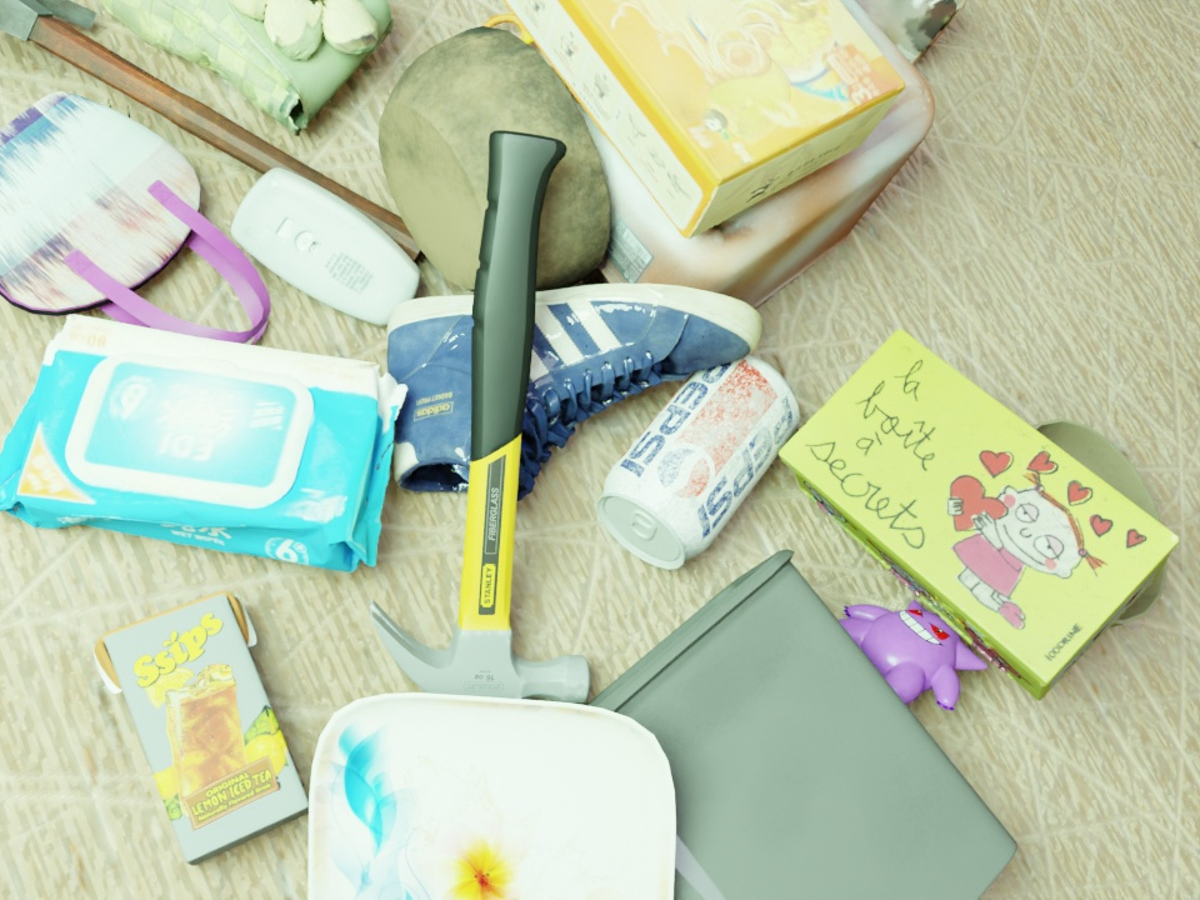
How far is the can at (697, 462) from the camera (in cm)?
73.8
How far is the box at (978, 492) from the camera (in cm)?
72.8
